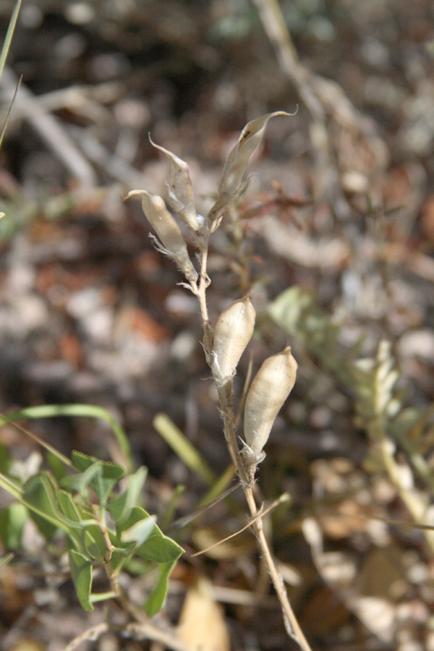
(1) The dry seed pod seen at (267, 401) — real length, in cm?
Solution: 1.8
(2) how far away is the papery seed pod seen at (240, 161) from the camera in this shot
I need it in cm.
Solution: 10.3
